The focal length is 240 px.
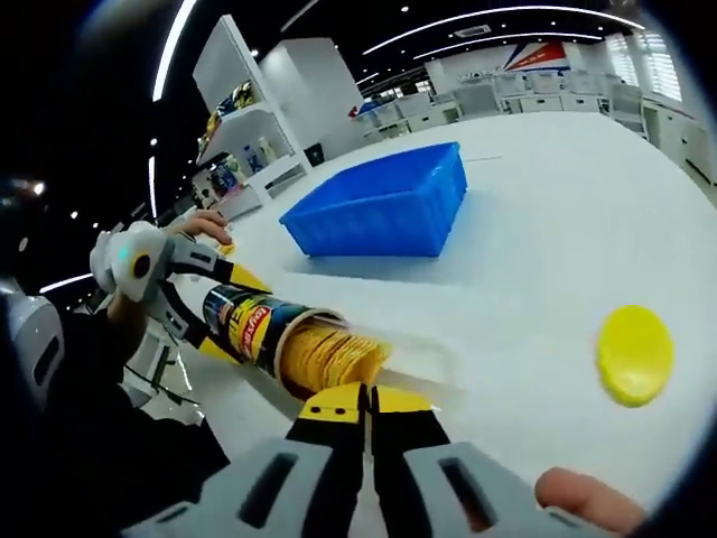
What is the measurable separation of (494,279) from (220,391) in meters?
0.308

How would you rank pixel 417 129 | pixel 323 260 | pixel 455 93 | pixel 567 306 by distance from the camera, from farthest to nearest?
pixel 417 129 → pixel 455 93 → pixel 323 260 → pixel 567 306

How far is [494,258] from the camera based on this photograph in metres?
0.196

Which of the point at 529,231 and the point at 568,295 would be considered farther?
the point at 529,231

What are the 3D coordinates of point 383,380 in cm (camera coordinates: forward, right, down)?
(15.4, 0.9, 7.8)

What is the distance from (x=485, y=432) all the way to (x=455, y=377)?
44 millimetres

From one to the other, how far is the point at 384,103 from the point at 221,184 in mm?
2065

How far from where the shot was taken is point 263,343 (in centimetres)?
13.6

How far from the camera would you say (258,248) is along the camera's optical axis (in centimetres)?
53.6

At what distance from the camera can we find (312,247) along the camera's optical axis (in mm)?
332

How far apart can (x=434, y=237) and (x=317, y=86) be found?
10.524ft

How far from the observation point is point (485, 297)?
6.68 inches

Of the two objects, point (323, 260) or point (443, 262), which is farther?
point (323, 260)

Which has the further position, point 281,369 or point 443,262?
point 443,262

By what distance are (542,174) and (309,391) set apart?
1.296ft

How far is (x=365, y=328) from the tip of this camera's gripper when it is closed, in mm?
74

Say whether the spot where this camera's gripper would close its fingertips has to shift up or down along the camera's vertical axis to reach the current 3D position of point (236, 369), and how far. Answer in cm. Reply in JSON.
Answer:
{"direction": "down", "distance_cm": 6.0}

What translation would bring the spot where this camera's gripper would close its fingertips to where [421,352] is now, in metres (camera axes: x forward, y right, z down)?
(0.032, 0.025, 0.004)

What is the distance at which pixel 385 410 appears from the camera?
0.078 m

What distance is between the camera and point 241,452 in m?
0.135

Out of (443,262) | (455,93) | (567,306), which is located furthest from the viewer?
(455,93)

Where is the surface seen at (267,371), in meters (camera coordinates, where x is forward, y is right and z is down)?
(0.133, -0.067, 0.066)

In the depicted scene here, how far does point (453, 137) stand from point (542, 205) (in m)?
0.530

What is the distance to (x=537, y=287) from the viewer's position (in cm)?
15.1

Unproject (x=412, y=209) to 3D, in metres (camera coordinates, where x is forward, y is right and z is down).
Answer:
(0.200, 0.037, -0.053)

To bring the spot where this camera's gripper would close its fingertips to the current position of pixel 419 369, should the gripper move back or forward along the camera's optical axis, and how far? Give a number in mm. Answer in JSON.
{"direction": "forward", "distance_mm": 22}

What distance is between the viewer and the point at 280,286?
0.328m
